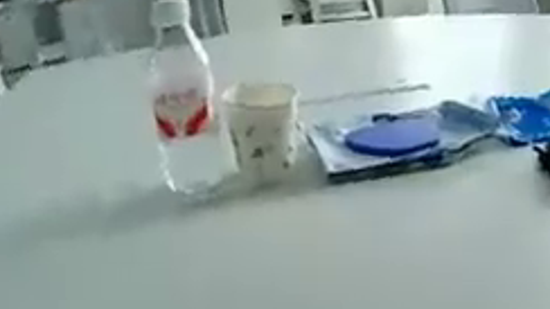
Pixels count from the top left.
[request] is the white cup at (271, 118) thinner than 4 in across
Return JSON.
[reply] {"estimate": true}
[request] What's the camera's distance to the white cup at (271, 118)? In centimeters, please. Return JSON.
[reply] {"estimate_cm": 39.7}
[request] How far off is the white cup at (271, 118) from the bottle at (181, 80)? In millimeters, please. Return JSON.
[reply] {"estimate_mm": 82}
